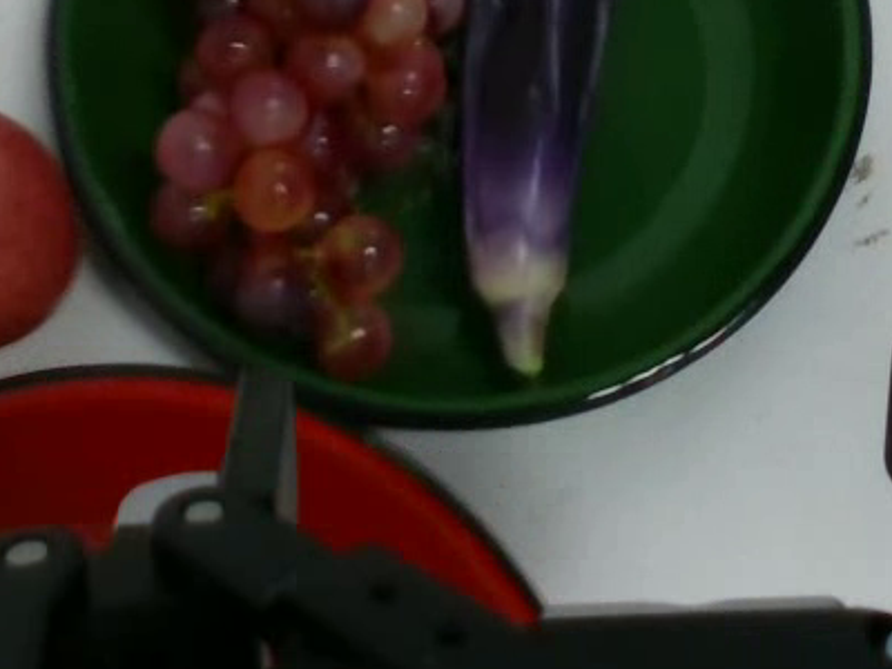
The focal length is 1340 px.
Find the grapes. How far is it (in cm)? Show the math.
Location: (291, 39)
Endpoints: (191, 52), (443, 54)
Size in the image = √((443 - 191)² + (54 - 52)²) = 252 px
Physical size ≈ 6.6 cm
Depth = focal length · physical size / size in the image = 1340 · 6.6 / 252 = 35.1 cm
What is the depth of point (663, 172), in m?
0.377
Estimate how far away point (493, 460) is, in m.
0.355
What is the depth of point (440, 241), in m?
0.367
